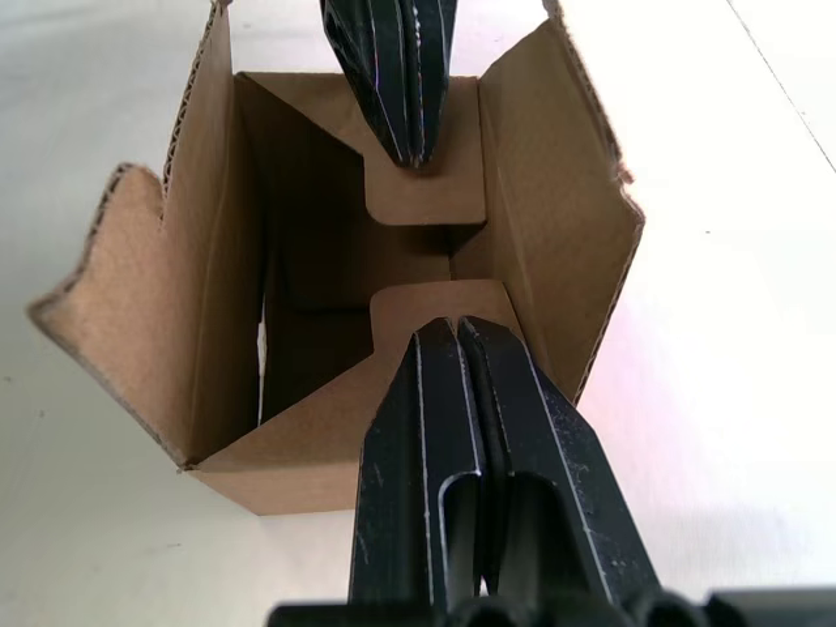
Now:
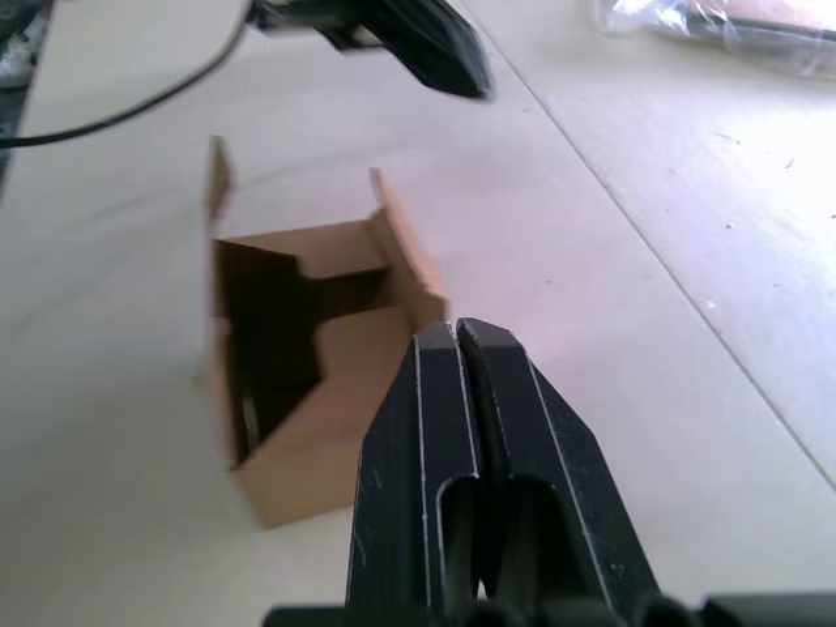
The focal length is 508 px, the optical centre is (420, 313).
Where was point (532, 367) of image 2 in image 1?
on the gripper
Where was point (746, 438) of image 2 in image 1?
out of view
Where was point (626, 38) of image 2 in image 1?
out of view
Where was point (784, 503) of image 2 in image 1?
out of view
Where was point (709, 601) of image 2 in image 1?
on the gripper
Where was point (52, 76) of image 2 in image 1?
out of view
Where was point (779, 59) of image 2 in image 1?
out of view
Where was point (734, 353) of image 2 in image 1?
out of view
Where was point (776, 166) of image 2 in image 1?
out of view
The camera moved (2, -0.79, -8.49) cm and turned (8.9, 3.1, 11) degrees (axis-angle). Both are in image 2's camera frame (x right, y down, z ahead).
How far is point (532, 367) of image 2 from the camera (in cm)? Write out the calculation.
Match in image 1: it moves with the camera, so can't triangulate
Depth ≈ 7.4 cm
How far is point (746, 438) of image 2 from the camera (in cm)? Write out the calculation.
Match in image 1: out of view, so can't triangulate
Depth ≈ 23.3 cm
